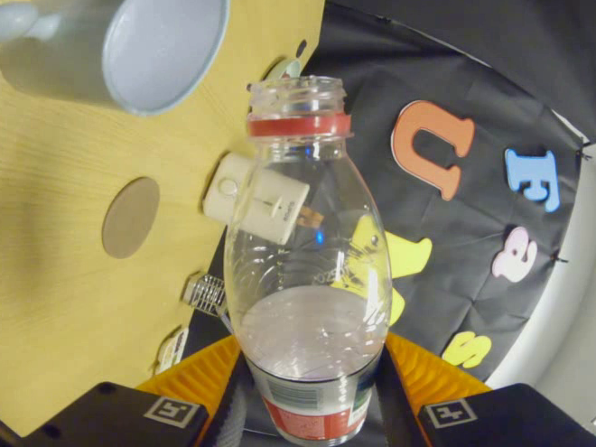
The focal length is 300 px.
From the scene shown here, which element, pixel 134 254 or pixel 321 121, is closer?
pixel 321 121

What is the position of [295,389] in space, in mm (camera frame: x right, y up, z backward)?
(-2, -73, -97)

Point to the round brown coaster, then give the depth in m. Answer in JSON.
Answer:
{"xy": [129, 217], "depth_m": 0.280}

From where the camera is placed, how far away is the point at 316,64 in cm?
80.5

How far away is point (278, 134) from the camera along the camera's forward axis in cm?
8.4

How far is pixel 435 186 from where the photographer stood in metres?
0.882

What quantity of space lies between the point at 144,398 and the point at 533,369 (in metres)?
2.080

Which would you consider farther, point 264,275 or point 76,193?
point 76,193

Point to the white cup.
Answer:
(125, 38)

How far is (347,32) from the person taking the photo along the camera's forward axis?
0.796 metres

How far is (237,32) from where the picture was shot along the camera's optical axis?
1.051 feet

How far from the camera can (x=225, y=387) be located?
0.296 feet

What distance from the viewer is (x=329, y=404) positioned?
0.100 m

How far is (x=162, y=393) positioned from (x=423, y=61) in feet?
3.756

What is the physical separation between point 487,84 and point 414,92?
366mm

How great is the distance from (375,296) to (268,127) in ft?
0.233

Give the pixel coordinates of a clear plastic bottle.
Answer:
[305,264]

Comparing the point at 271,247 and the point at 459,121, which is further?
the point at 459,121

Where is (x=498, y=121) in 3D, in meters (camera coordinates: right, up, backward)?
(0.782, 0.460, -0.900)

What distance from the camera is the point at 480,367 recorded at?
1010 millimetres
